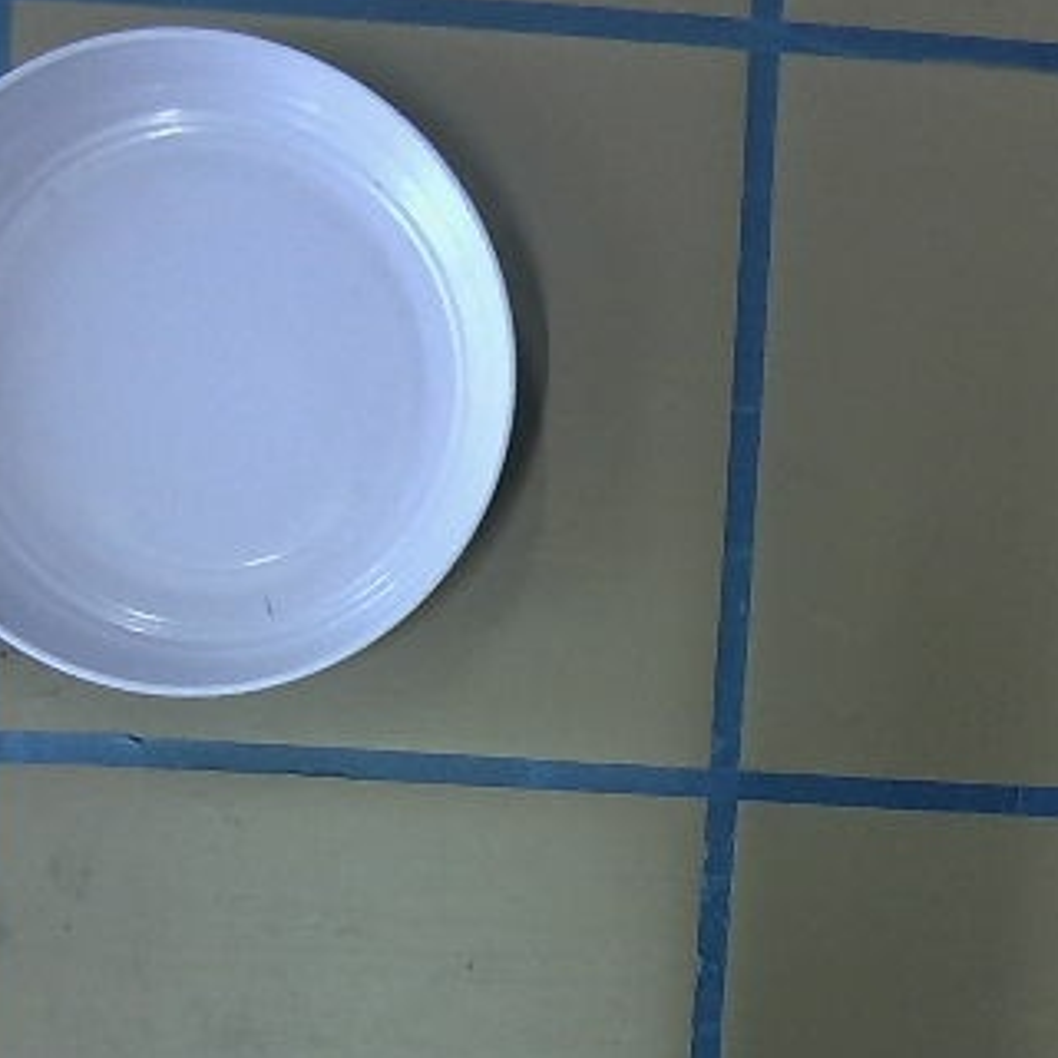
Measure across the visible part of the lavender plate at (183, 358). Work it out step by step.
True span: about 20.0 cm
Opposite edges: (181, 28), (181, 695)
Span in the image = 695 - 28 = 667 px
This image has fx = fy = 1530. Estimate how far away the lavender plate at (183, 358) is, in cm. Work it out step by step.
Distance = focal length * true span / span in the image = 1530 * 20.0 / 667 = 45.9 cm
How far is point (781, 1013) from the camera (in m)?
0.51
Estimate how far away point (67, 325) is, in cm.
47.8
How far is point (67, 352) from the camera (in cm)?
47.9
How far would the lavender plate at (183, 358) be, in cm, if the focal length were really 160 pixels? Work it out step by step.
Distance = focal length * true span / span in the image = 160 * 20.0 / 667 = 4.8 cm
